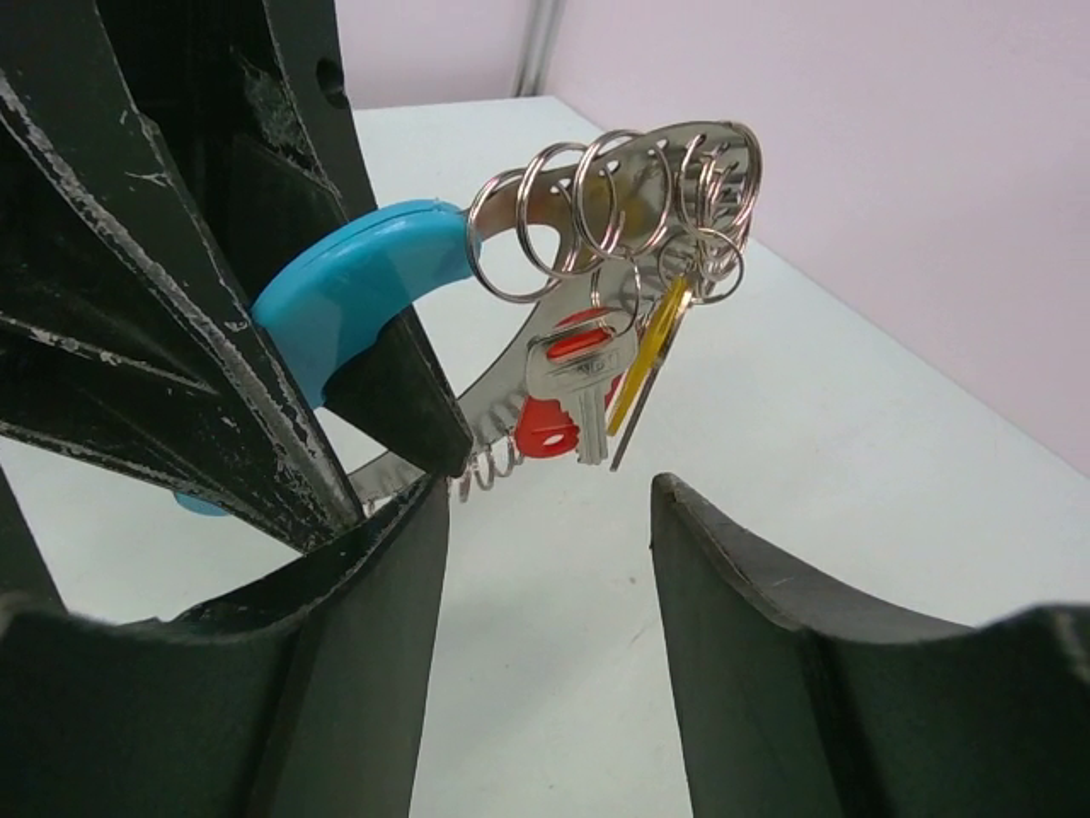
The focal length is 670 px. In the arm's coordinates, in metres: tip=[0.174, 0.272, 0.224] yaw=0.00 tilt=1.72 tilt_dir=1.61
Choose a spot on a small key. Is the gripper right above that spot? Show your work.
Small key: at (576, 379)
Going straight down, the gripper lands at: (442, 798)
Offset right in the image: about 0.003 m
Offset up in the image: about 0.017 m
Image right, in the arm's axes = (cos(yaw), sin(yaw)) = (cos(0.00), sin(0.00)) = (1.000, 0.000)
Image up, in the arm's axes = (-sin(yaw), cos(yaw)) = (0.000, 1.000)
Move = offset right * image right + offset up * image up = 0.003 * (1.000, 0.000) + 0.017 * (0.000, 1.000) = (0.003, 0.017) m
Goal = tip + move = (0.174, 0.272) + (0.003, 0.017) = (0.177, 0.289) m
Length of the move = sqrt(0.003^2 + 0.017^2) = 0.017 m
Lined up (within 0.02 m)? 0.017 < 0.02, so yes
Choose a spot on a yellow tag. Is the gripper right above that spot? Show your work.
Yellow tag: at (671, 307)
Going straight down, the gripper lands at: (442, 798)
Offset right in the image: about 0.021 m
Offset up in the image: about 0.028 m
Image right, in the arm's axes = (cos(yaw), sin(yaw)) = (cos(0.00), sin(0.00)) = (1.000, 0.000)
Image up, in the arm's axes = (-sin(yaw), cos(yaw)) = (0.000, 1.000)
Move = offset right * image right + offset up * image up = 0.021 * (1.000, 0.000) + 0.028 * (0.000, 1.000) = (0.021, 0.028) m
Goal = tip + move = (0.174, 0.272) + (0.021, 0.028) = (0.195, 0.300) m
Length of the move = sqrt(0.021^2 + 0.028^2) = 0.035 m
Lined up (within 0.02 m)? 0.035 >= 0.02, so no
